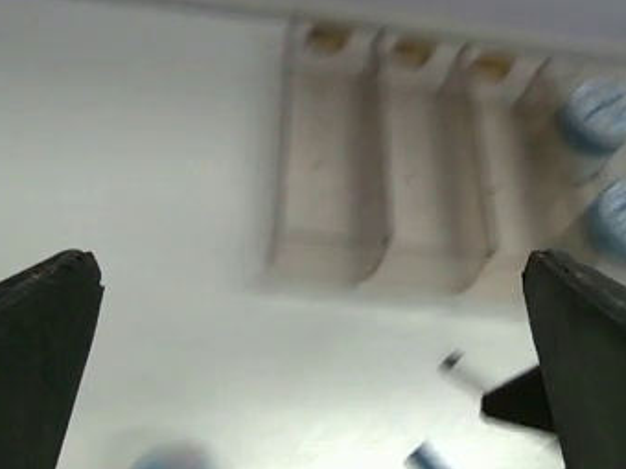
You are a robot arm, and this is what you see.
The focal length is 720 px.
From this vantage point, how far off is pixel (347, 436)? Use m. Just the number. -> 0.482
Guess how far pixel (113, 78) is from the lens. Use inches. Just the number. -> 24.0
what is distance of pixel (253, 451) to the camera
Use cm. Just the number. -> 46.5
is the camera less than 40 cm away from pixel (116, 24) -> No
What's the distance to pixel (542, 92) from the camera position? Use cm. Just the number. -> 66.4
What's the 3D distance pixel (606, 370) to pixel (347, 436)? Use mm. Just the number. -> 391
